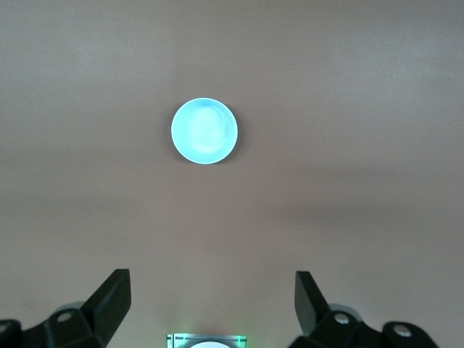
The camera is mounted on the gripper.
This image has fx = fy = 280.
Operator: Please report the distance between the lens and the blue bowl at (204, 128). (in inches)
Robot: Depth: 21.6 in.
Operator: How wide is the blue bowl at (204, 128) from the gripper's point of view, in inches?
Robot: I'd put it at 4.8 in.
